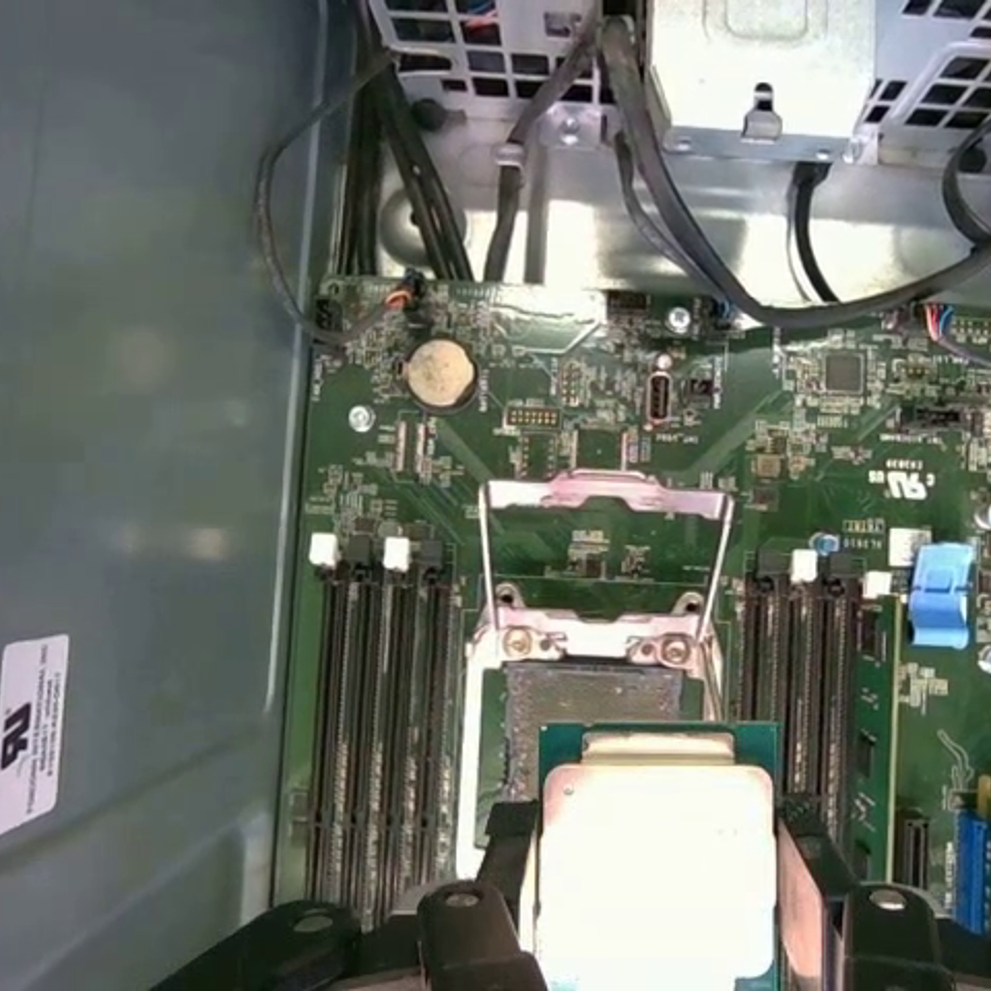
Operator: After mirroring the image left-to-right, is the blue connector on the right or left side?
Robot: Left
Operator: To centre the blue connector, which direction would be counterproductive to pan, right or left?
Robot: Left
